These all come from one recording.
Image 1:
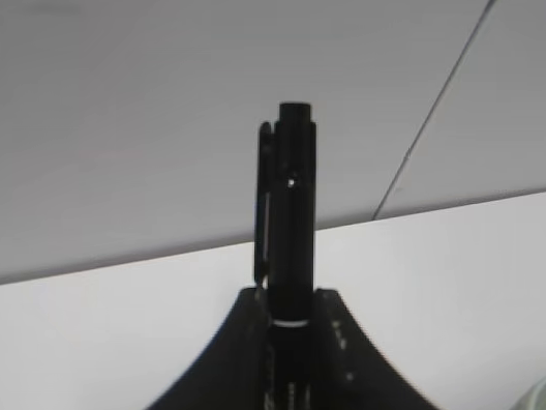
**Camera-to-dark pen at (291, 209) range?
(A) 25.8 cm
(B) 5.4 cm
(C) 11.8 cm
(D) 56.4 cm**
(C)

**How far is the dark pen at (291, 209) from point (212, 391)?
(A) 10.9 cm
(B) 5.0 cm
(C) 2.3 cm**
(B)

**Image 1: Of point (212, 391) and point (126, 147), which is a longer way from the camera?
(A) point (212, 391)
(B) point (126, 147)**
(B)

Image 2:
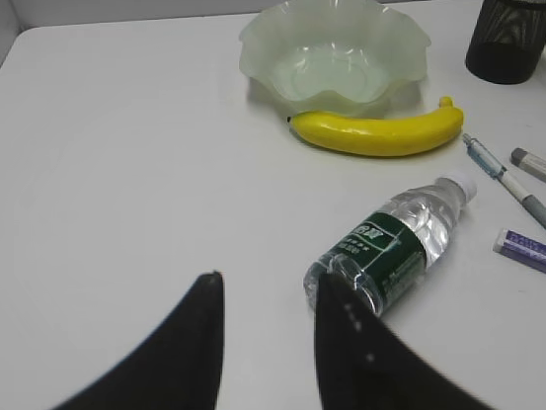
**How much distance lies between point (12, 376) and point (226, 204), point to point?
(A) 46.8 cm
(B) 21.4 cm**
(B)

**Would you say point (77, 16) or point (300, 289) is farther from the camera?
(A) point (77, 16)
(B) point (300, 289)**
(A)

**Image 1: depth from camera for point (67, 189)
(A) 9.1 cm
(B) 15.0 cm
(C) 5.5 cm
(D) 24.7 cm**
(D)

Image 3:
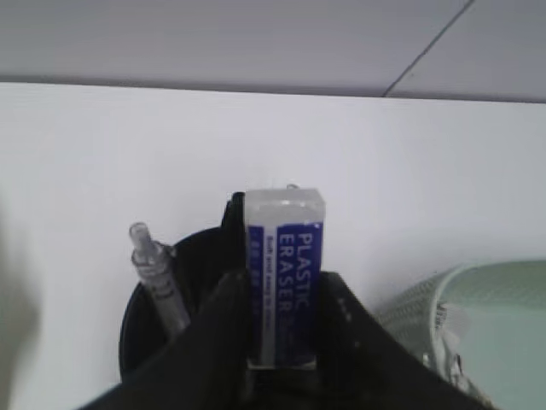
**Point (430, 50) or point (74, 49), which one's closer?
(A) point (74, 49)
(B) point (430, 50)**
(A)

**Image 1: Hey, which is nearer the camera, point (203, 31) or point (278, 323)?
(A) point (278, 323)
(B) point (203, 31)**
(A)

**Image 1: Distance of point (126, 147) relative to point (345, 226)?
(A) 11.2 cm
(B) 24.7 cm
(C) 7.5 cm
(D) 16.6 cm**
(D)

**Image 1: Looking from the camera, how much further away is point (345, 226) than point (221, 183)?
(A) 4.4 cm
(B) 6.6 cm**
(B)

